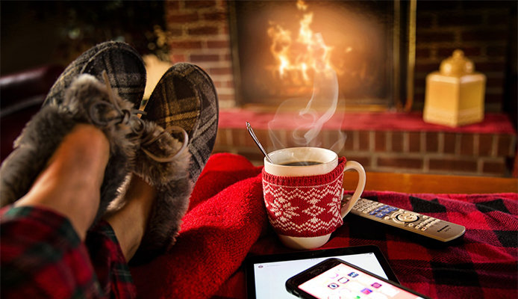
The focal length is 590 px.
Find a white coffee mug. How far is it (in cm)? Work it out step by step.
Location: (316, 169)
Opposite edges: (304, 147), (325, 243)
Apparent span = √((325 − 304)² + (243 − 147)²) = 98 px
Actual span ≈ 11.2 cm
Depth = focal length × actual span ÷ apparent span = 590 × 11.2 ÷ 98 = 67.4 cm
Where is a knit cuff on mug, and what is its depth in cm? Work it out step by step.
Location: (304, 202)
Opposite edges: (266, 208), (341, 197)
Apparent span = √((341 − 266)² + (208 − 197)²) = 76 px
Actual span ≈ 8.3 cm
Depth = focal length × actual span ÷ apparent span = 590 × 8.3 ÷ 76 = 64.4 cm
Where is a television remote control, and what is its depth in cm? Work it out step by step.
Location: (407, 220)
Opposite edges: (354, 205), (463, 234)
Apparent span = √((463 − 354)² + (234 − 205)²) = 113 px
Actual span ≈ 13.4 cm
Depth = focal length × actual span ÷ apparent span = 590 × 13.4 ÷ 113 = 70.0 cm
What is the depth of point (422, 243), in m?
0.679
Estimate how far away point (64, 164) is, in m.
0.545
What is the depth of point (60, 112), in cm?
55.9
